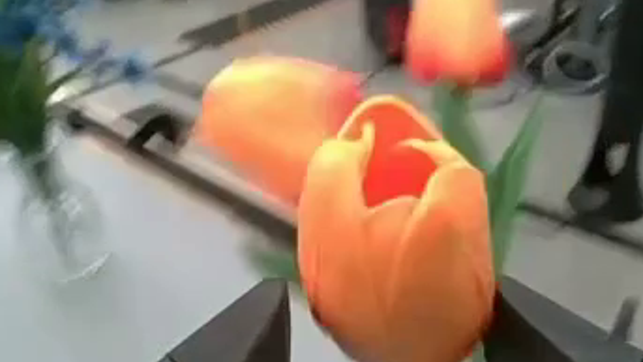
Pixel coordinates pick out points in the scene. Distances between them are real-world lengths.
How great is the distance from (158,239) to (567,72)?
113.10 inches

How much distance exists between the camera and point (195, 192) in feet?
2.357

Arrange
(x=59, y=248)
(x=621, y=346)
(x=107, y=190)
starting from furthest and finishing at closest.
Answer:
(x=107, y=190) → (x=59, y=248) → (x=621, y=346)

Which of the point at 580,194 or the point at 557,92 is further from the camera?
the point at 557,92

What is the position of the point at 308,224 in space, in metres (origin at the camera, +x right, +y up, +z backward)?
(-0.002, -0.007, -0.103)

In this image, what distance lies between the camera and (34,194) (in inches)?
21.08

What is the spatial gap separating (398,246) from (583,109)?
2.973 meters

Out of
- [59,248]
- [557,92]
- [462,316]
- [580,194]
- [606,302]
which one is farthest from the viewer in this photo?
[557,92]

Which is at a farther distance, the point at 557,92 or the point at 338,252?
the point at 557,92

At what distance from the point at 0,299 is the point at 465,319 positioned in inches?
23.30

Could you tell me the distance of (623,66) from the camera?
74.10 inches

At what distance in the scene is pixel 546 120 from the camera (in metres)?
2.730

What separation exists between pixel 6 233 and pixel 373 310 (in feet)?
2.246

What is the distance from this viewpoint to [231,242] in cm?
62.6

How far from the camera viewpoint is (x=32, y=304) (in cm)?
56.9

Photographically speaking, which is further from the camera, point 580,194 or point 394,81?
point 394,81

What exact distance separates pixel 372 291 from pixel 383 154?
26 mm

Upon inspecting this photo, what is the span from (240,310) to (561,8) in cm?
366.6

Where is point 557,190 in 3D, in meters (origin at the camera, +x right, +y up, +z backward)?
(0.874, -0.036, -2.255)

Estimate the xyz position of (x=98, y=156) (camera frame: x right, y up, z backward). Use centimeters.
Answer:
(-29.6, 3.2, -81.9)

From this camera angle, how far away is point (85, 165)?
801 millimetres

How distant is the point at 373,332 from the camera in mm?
98

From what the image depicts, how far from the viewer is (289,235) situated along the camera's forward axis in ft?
2.046
